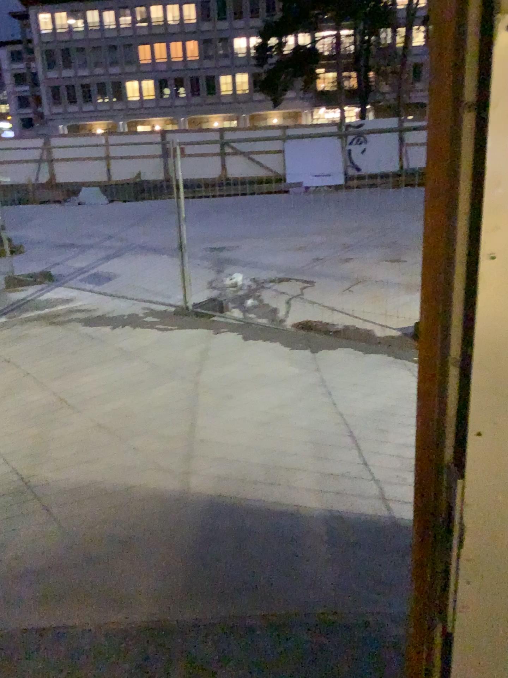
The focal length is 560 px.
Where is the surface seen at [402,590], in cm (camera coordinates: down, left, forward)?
(90, -52, 195)

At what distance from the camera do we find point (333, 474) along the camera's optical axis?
2.77 meters

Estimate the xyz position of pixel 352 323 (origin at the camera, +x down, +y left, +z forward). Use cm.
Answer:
(-7, -86, 488)

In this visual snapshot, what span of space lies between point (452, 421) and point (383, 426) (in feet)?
8.75

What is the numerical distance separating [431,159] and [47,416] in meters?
3.54

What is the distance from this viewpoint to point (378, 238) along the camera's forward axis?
4.61 m

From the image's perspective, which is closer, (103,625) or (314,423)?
(103,625)

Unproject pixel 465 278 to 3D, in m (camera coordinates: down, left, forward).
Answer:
(-0.06, -0.22, 0.59)

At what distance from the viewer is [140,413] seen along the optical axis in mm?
3676

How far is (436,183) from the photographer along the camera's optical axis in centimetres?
63

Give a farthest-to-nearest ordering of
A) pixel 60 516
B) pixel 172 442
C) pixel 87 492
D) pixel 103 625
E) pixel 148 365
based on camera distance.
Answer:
pixel 148 365
pixel 172 442
pixel 87 492
pixel 60 516
pixel 103 625

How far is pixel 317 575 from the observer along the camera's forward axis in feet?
6.75

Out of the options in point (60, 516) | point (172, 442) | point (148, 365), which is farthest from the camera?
point (148, 365)

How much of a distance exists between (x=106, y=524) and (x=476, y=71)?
236 centimetres

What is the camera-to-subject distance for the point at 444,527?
702 mm

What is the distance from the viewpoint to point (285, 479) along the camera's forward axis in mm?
2746

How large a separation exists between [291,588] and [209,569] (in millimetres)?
325

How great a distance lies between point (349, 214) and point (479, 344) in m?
4.31

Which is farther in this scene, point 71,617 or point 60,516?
point 60,516

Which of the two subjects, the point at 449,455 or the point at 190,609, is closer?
the point at 449,455

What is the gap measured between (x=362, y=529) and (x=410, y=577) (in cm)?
157

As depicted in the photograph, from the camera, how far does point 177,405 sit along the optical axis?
148 inches

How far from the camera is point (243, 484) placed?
2723 millimetres
